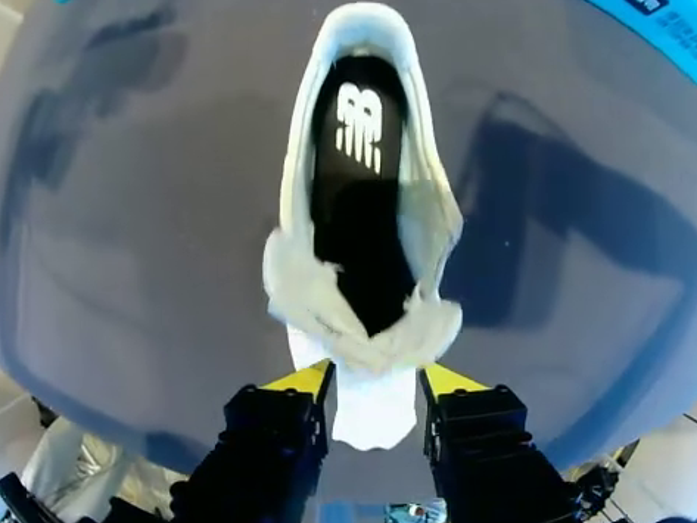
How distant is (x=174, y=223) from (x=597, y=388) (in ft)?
1.599

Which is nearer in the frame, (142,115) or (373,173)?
(373,173)

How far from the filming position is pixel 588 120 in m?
0.224

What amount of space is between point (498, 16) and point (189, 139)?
12.54 inches

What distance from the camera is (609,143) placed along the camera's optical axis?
22.7cm

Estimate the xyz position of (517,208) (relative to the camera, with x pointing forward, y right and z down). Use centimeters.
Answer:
(23.7, 14.5, -4.5)

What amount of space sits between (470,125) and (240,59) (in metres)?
0.209

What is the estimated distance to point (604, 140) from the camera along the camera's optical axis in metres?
0.227

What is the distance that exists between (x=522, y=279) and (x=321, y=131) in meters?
0.207

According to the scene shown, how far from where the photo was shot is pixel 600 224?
0.782 ft

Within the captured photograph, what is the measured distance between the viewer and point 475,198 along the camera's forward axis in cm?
23.6

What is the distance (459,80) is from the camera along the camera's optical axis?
22.2cm

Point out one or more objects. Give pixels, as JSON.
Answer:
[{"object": "shoe", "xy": [304, 167]}, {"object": "white tongue", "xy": [372, 413]}]

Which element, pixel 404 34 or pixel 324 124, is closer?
pixel 404 34

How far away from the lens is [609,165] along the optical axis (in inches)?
9.06

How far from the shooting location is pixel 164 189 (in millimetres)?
233

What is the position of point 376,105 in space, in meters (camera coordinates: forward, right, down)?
(0.187, 0.017, -0.104)

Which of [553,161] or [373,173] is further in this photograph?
[553,161]
